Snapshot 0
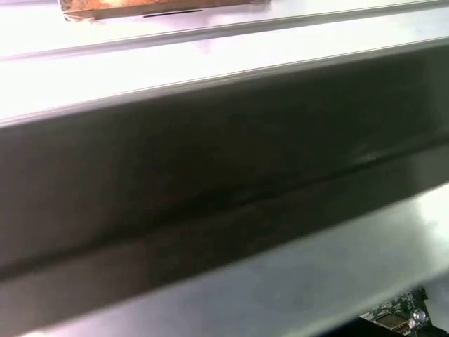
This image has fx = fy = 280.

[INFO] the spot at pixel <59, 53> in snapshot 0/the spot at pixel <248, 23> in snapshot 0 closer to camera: The spot at pixel <59, 53> in snapshot 0.
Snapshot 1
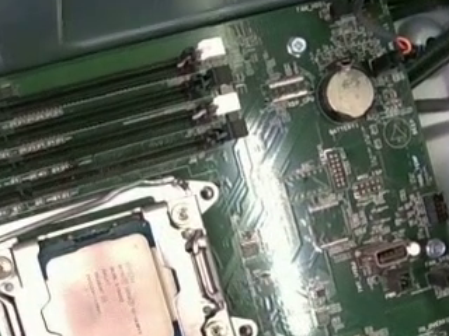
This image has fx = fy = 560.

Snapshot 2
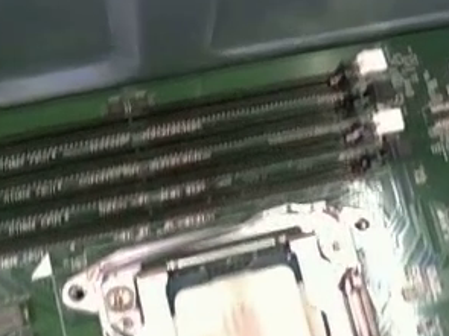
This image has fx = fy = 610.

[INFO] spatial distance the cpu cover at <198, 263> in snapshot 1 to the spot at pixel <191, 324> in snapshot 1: 2 centimetres.
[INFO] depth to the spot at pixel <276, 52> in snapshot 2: 21 centimetres.
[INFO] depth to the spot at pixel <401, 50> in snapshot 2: 22 centimetres.
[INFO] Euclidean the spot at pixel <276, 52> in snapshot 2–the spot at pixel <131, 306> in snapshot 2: 10 centimetres.
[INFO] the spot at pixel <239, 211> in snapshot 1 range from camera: 22 centimetres.
